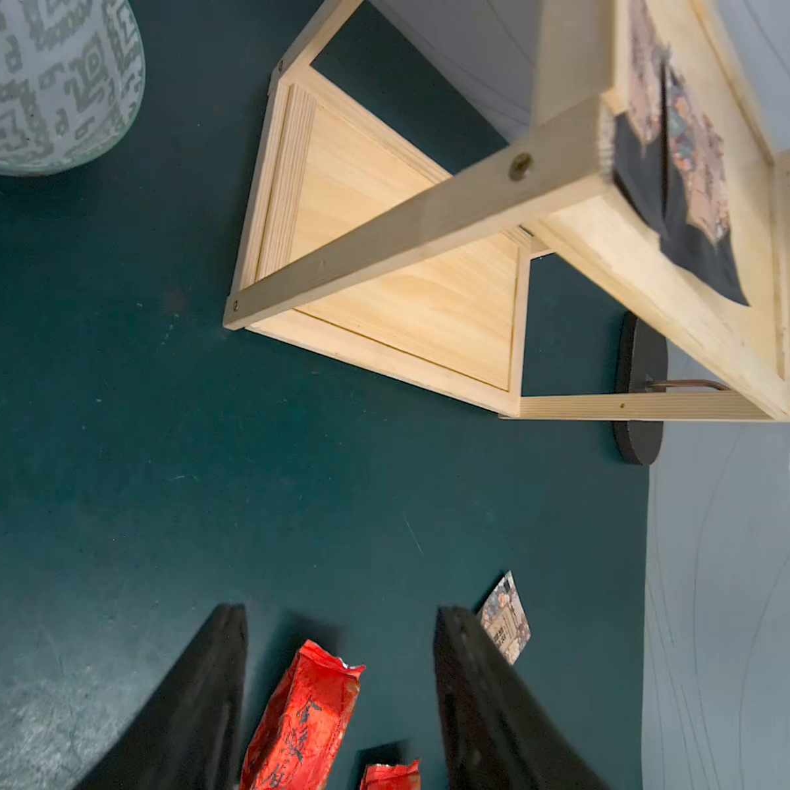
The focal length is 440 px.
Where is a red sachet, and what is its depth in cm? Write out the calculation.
Pixel: (299, 733)
Endpoints: (265, 711), (341, 741)
Apparent size = √((341 - 265)² + (741 - 711)²) = 82 px
Real size ≈ 5.3 cm
Distance from the camera = focal length · real size / apparent size = 440 · 5.3 / 82 = 28.4 cm
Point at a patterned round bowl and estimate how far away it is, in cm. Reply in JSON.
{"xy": [10, 83], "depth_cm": 15.8}
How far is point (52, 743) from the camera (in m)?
0.22
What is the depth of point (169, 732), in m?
0.06
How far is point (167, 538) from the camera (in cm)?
25.5
